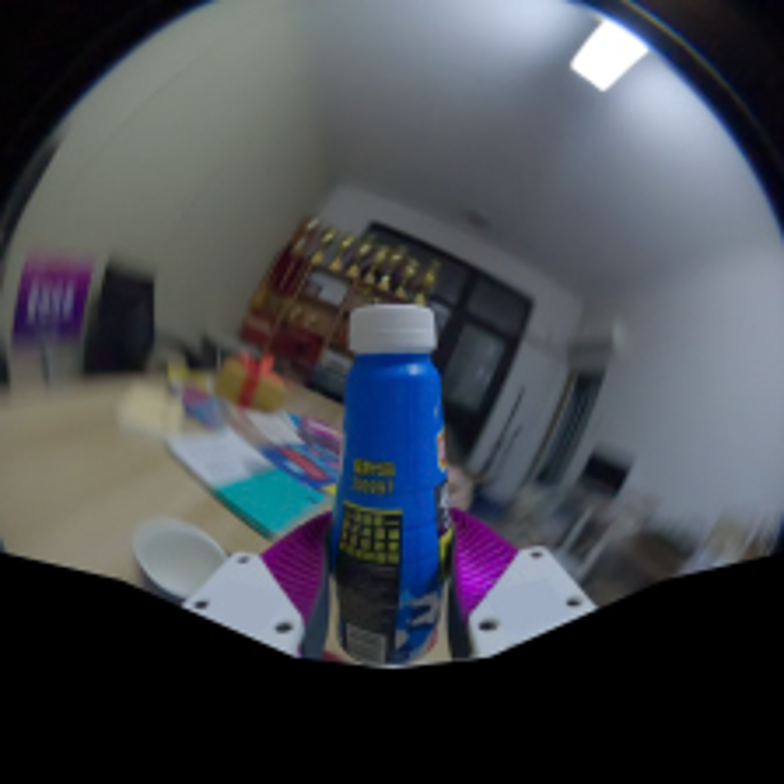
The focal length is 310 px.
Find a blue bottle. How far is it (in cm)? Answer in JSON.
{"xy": [390, 533], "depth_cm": 9.6}
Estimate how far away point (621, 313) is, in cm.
286.4
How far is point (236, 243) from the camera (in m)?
2.376
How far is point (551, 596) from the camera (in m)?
0.064
